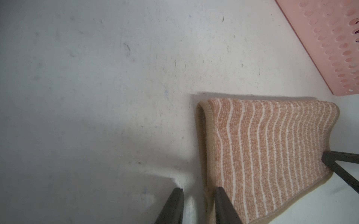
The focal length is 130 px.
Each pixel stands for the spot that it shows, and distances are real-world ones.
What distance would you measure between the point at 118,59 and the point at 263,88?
0.525 feet

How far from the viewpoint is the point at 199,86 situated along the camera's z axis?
11.3cm

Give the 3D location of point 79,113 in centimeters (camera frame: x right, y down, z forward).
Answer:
(-6.2, -0.1, 7.3)

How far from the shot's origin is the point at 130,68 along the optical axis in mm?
87

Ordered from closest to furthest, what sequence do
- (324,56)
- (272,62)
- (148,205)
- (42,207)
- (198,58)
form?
(42,207) < (148,205) < (198,58) < (272,62) < (324,56)

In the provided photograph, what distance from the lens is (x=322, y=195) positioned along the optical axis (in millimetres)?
214

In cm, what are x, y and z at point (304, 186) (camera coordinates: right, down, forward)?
(16.4, 9.1, 17.1)

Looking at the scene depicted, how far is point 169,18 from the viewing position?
104mm

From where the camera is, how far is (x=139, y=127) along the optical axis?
0.088 metres

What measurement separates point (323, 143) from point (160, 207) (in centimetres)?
28.0

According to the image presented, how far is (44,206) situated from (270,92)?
21.9 centimetres

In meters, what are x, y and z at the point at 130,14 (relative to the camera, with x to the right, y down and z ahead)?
(-0.039, -0.068, 0.090)

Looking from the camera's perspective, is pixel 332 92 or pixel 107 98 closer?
pixel 107 98

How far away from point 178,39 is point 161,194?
0.116m

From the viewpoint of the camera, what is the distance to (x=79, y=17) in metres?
0.076

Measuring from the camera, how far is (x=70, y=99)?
72 millimetres

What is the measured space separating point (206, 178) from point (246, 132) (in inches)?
2.16

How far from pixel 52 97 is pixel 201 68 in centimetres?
10.4

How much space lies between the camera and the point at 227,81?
12.8cm

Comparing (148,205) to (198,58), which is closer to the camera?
(148,205)

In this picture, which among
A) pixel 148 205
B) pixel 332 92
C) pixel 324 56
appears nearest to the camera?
pixel 148 205

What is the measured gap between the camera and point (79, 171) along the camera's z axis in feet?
0.235

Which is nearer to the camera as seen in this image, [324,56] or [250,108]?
[250,108]
